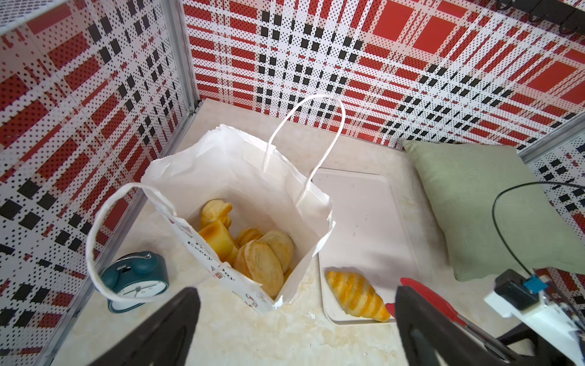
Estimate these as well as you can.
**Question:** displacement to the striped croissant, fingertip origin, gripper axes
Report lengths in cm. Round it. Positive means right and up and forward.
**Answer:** (13, -31, 21)

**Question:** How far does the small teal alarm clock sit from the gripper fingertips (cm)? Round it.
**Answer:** 36

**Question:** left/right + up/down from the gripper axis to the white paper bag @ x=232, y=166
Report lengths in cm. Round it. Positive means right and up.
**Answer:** (-11, -5)

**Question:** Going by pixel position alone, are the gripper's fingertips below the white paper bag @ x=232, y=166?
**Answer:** yes

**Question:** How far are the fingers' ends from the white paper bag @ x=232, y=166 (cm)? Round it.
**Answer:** 29

